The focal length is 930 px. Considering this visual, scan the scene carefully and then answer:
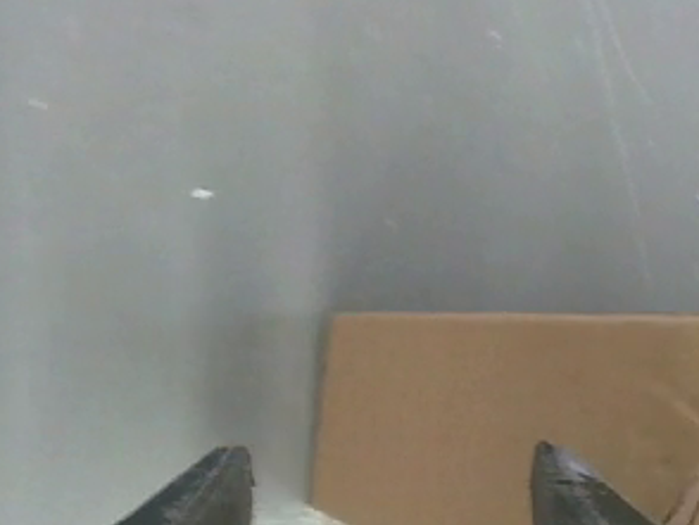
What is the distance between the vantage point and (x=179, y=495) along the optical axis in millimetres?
121

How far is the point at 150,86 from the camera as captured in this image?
28.2cm

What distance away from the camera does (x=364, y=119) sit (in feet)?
1.018

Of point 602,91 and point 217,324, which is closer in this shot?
point 217,324

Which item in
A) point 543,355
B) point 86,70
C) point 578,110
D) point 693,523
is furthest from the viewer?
point 578,110

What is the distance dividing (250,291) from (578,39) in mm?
160

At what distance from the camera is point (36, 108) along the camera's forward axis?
26.8cm

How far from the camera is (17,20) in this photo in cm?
26.9

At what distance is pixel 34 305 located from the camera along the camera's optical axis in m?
0.262

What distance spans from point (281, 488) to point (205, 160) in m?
0.103

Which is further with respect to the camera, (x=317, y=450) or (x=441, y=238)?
(x=441, y=238)

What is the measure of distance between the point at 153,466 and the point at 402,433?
8.2 centimetres

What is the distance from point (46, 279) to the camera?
0.867ft

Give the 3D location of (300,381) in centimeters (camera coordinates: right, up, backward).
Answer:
(-1.5, -3.8, -29.2)

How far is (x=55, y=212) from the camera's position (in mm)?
267

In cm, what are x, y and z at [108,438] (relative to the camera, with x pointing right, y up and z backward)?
(-6.9, -5.1, -26.6)

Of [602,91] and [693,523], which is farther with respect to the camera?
[602,91]

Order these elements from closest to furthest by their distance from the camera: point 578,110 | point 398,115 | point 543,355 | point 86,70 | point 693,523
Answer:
point 693,523
point 543,355
point 86,70
point 398,115
point 578,110

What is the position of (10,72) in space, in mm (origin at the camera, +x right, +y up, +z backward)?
(-94, 52, -267)

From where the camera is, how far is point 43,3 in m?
0.272

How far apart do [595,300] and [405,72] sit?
109 millimetres

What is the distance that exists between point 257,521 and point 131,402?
54 mm

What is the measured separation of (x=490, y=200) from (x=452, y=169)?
0.018 meters
